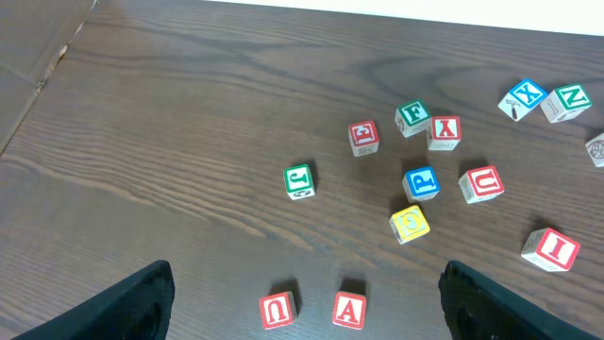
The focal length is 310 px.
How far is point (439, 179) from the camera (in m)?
0.361
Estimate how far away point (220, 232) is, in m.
0.381
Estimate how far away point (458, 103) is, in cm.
38.9
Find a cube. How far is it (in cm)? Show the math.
Location: (527, 94)
Edge pixels: (512, 88), (531, 110)
Span in pixels = sqrt((531 - 512)^2 + (110 - 88)^2) = 29 px
Physical span: about 3.3 cm
Distance = focal length * physical span / span in pixels = 310 * 3.3 / 29 = 35.3 cm
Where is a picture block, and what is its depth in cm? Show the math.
Location: (363, 137)
Edge pixels: (360, 123), (367, 153)
Span in pixels = sqrt((367 - 360)^2 + (153 - 123)^2) = 31 px
Physical span: about 3.7 cm
Distance = focal length * physical span / span in pixels = 310 * 3.7 / 31 = 37.0 cm
